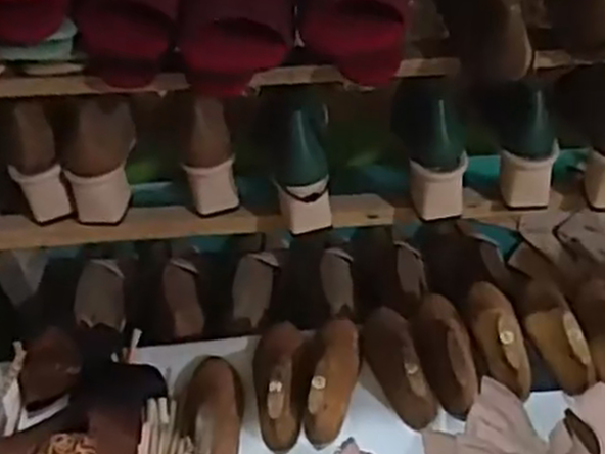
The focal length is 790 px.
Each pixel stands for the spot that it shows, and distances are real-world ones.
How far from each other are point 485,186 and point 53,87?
1.437 ft

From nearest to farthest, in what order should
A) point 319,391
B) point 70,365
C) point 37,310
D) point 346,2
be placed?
point 346,2 < point 319,391 < point 70,365 < point 37,310

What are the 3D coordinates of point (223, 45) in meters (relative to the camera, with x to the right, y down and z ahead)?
(-0.061, -0.140, 0.611)

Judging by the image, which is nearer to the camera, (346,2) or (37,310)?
(346,2)

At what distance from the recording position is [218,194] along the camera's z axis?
2.656ft

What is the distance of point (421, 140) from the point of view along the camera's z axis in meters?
0.765

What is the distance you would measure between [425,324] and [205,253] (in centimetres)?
42.1

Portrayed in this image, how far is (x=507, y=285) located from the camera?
2.902 ft

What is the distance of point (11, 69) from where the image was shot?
669 millimetres

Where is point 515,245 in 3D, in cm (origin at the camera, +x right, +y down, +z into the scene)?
(29.3, 2.6, 108.0)

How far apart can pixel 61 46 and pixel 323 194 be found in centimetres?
27.3

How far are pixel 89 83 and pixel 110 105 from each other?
0.117 meters

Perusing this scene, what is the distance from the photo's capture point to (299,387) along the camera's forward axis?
78.9 centimetres

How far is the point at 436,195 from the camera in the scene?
78.1 centimetres

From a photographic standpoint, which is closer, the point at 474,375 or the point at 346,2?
the point at 346,2

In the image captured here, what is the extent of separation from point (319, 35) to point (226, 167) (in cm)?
20.1

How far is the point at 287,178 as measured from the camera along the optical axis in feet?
2.482

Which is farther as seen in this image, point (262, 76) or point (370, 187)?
point (370, 187)

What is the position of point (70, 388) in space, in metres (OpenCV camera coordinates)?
(-0.244, 0.169, 0.853)

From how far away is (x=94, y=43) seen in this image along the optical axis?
660 millimetres

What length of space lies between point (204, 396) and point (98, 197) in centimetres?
22.8

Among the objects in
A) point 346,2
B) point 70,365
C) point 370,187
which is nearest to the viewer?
point 346,2

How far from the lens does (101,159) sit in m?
0.780
